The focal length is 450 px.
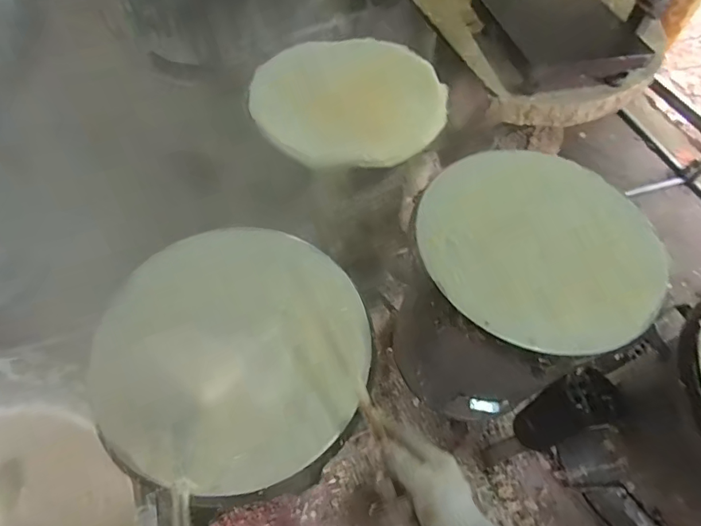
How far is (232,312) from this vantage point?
666 millimetres

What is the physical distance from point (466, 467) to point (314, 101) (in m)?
1.078

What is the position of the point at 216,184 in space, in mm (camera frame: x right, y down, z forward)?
(-733, -423, 2431)

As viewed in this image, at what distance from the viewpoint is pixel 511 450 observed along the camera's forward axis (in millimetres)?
1357

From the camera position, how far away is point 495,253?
726 mm

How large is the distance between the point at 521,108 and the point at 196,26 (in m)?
1.615

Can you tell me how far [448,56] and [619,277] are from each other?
90.6 centimetres

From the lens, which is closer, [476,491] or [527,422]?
[527,422]

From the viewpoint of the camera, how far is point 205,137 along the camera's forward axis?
95.22 inches

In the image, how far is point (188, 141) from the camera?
2424 millimetres

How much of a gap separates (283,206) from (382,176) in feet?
5.006

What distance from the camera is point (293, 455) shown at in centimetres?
59.0

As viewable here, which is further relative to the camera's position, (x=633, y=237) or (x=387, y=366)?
(x=387, y=366)

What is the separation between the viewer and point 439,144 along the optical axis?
150.3cm

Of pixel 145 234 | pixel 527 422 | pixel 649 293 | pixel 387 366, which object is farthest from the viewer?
pixel 145 234

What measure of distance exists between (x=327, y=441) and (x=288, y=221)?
1.995 m

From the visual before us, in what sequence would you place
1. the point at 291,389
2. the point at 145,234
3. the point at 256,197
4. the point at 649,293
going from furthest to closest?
the point at 256,197
the point at 145,234
the point at 649,293
the point at 291,389

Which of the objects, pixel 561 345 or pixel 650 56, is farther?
pixel 650 56

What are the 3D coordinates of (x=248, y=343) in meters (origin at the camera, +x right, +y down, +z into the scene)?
(-0.150, 0.116, 0.649)

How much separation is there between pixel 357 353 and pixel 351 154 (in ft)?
1.247

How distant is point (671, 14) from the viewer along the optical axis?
7.024 ft

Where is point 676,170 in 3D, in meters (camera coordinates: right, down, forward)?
(1.402, -0.399, 2.025)

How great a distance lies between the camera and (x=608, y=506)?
3.158 feet
